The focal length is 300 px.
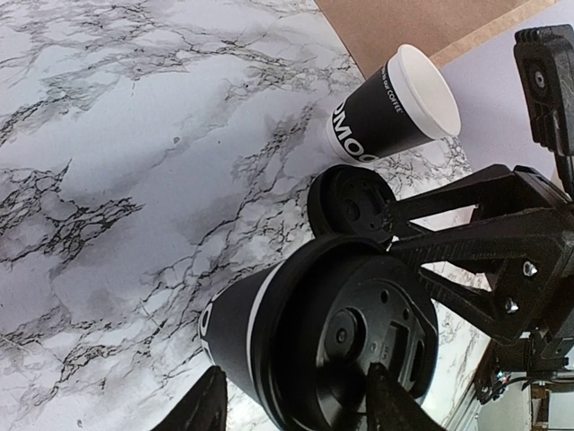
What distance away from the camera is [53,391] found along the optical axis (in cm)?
11.9

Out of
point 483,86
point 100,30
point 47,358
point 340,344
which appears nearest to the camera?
point 340,344

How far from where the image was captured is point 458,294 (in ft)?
0.398

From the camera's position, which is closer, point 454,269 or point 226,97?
point 226,97

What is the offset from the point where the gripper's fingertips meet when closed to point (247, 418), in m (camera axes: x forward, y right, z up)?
(0.088, -0.033, -0.086)

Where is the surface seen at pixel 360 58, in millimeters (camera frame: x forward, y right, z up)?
(356, 91, 215)

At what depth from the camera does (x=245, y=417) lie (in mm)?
181

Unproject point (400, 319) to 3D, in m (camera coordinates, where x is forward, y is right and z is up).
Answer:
(0.109, 0.042, -0.038)

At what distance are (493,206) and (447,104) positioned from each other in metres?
0.133

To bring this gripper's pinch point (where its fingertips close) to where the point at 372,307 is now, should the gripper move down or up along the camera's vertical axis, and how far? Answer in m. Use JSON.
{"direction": "up", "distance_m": 0.023}

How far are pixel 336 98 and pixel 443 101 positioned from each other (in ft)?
0.414

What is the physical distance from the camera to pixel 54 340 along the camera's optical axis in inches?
5.04

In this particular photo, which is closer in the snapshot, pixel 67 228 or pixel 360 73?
pixel 67 228

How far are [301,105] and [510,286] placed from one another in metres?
0.241

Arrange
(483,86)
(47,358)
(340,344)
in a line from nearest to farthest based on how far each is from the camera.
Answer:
(340,344) < (47,358) < (483,86)

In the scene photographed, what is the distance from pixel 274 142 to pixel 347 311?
18.7 centimetres

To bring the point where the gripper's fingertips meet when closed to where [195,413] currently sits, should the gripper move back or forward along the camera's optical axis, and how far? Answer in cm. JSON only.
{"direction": "back", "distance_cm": 2.9}

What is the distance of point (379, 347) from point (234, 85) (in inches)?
9.08

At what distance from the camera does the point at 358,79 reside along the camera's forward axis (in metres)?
0.355

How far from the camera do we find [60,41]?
0.158m

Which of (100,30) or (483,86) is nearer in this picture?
(100,30)

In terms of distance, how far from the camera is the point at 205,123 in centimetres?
21.8

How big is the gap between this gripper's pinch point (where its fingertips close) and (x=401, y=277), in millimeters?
54

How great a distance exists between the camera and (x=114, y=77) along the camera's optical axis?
0.596 feet

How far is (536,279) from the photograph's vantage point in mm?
96

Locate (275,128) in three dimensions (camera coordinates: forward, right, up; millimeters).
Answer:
(256, -15, 80)

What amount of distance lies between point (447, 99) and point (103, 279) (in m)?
0.302
